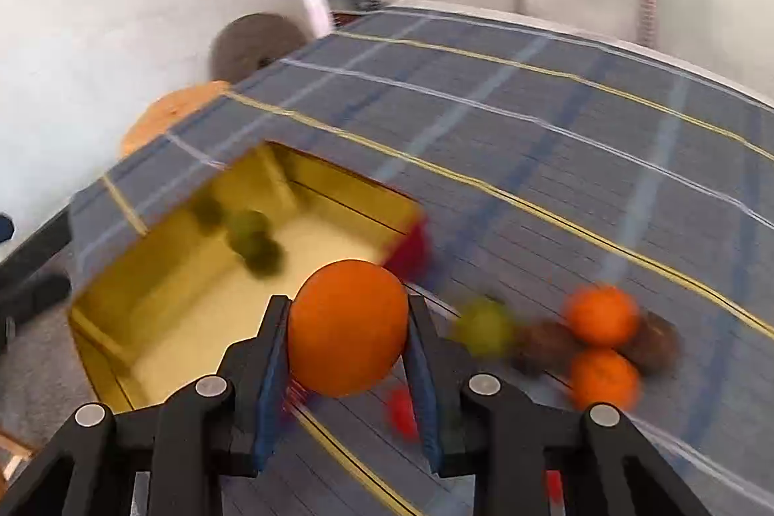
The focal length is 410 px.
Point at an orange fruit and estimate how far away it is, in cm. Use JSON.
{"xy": [347, 326], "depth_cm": 10.1}
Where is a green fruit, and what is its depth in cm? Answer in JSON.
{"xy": [484, 323], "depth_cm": 20.4}
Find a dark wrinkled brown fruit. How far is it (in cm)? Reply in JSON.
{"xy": [655, 347], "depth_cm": 16.7}
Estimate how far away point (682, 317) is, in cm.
18.9
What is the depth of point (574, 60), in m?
0.432
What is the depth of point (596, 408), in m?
0.064
